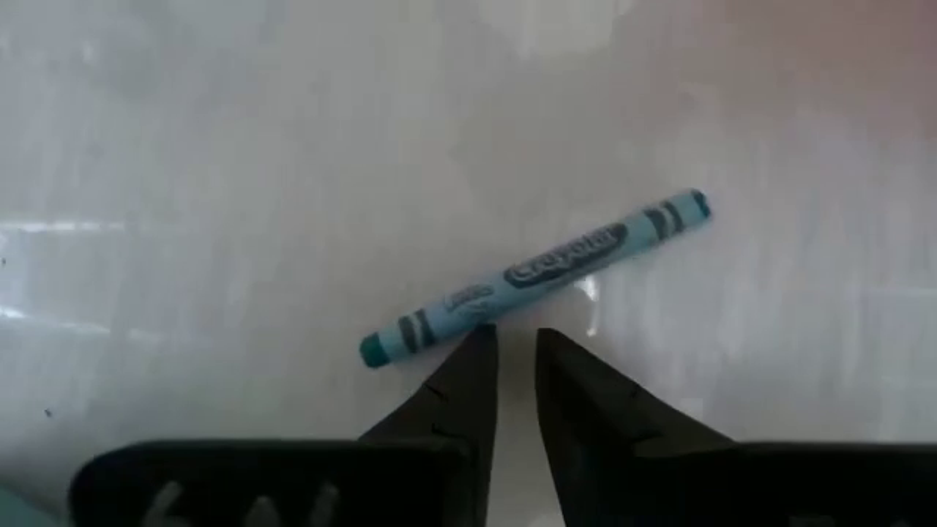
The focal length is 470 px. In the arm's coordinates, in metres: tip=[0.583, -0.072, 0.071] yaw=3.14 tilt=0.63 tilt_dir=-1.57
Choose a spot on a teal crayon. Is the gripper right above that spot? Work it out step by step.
Teal crayon: pixel (535, 278)
Spot straight below the gripper: (521, 347)
Offset right in the image ≈ 0.003 m
Offset up in the image ≈ 0.015 m
Image right, in the arm's axes = (cos(yaw), sin(yaw)) = (cos(3.14), sin(3.14)) = (-1.000, 0.002)
Image up, in the arm's axes = (-sin(yaw), cos(yaw)) = (-0.002, -1.000)
Move = offset right × image right + offset up × image up = 0.003 × (-1.000, 0.002) + 0.015 × (-0.002, -1.000) = (-0.003, -0.015) m
New position = tip + move = (0.583, -0.072) + (-0.003, -0.015) = (0.580, -0.087) m
Distance to move = √((-0.003)² + (-0.015)²) = 0.015 m
Lined up (within 0.02 m)? 0.015 < 0.02, so yes
